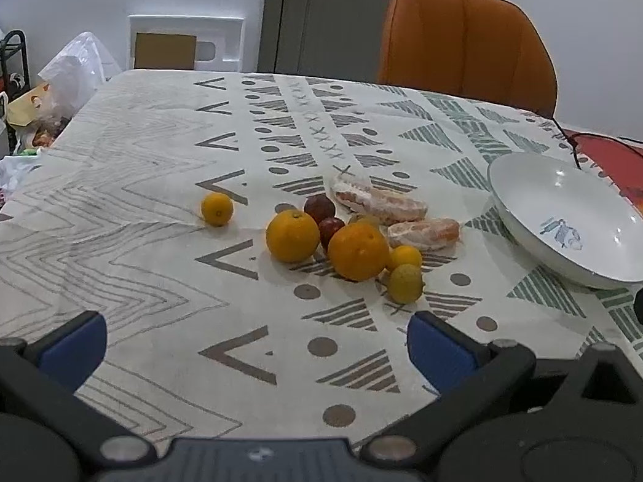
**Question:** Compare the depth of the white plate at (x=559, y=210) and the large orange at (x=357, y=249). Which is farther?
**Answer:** The white plate.

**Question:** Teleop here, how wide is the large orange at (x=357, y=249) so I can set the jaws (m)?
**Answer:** 0.042 m.

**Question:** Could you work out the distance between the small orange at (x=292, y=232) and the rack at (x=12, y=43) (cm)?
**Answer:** 181.2 cm.

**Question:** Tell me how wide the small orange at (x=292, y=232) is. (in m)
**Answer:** 0.036 m.

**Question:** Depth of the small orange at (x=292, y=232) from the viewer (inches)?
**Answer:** 12.5 in.

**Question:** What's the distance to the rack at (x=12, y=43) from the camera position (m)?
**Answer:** 1.620 m.

